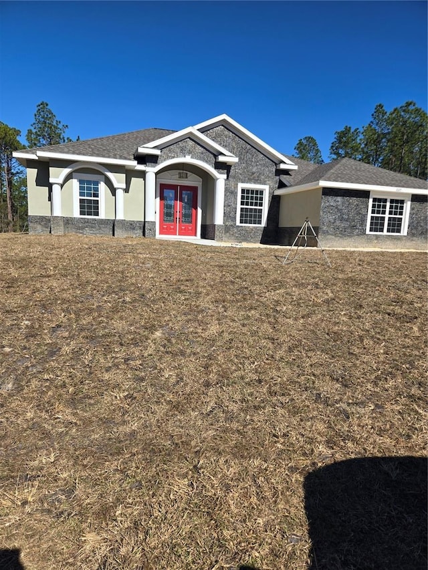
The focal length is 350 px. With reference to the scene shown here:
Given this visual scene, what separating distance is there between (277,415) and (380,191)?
14.5 m

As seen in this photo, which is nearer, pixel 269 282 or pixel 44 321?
pixel 44 321

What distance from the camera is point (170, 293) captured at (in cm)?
607

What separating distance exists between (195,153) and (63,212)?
20.4 ft

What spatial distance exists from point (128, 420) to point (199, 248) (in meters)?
8.41

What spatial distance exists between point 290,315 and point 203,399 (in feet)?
8.26

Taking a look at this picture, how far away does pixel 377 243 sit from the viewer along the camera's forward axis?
50.9ft

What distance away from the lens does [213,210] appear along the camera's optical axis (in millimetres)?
16375

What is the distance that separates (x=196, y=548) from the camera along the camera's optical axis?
2.13 m

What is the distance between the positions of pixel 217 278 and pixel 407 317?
3.46m

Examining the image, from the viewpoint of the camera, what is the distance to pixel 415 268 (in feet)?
29.9

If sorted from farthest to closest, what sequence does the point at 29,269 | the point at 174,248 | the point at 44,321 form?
the point at 174,248
the point at 29,269
the point at 44,321

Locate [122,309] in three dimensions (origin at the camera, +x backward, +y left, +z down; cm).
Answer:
(-529, 138, 36)

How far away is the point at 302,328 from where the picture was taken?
5.08 meters

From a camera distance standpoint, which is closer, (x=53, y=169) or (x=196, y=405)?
(x=196, y=405)

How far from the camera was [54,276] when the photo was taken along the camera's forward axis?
642 centimetres

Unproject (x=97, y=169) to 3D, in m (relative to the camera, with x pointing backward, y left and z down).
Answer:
(-14.65, 4.82, -4.80)

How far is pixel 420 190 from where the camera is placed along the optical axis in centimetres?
1537

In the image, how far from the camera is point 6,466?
2650 millimetres

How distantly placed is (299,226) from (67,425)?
14.3m

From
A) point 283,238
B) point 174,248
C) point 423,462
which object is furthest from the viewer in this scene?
point 283,238

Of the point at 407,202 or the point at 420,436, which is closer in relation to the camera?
the point at 420,436

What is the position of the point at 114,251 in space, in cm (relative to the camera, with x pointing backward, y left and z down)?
(-892, 253, -85)
